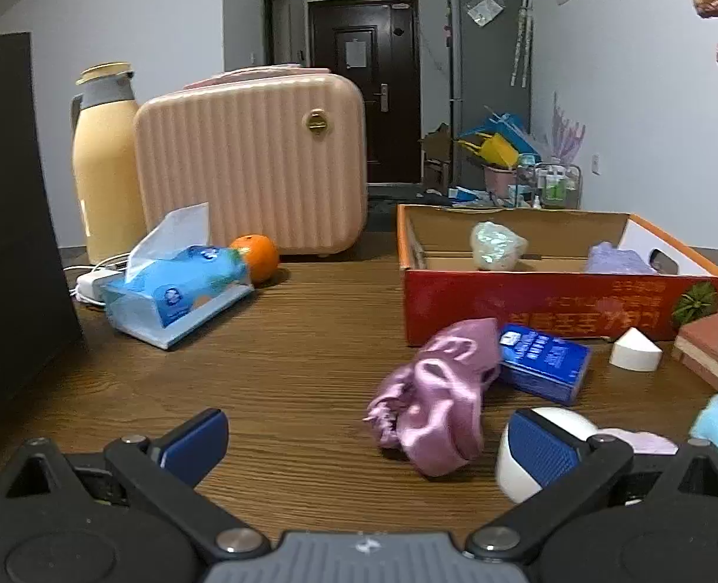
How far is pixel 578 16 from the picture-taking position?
167.3 cm

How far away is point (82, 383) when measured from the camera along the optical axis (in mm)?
331

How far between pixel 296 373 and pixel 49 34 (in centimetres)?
365.1

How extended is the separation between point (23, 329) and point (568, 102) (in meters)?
2.439

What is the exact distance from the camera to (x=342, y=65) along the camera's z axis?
431.9cm

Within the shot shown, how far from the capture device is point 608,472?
7.5 cm

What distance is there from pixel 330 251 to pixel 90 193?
1.236ft

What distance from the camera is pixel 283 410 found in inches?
11.94

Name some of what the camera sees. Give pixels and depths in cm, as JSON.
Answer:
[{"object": "pink satin scrunchie", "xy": [434, 394], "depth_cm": 23.7}]

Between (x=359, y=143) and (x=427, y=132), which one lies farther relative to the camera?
(x=427, y=132)

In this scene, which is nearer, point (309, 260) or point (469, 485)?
point (469, 485)

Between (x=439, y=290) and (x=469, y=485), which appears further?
(x=439, y=290)

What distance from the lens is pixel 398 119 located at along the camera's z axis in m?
4.525

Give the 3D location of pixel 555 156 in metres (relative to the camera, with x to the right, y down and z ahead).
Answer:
(1.115, -0.778, 2.262)

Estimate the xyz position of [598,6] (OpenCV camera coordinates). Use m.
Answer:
(1.037, -1.265, 1.418)

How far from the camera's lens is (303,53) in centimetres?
412.6

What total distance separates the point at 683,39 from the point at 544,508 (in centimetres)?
149.4

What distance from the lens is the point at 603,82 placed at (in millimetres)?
1538
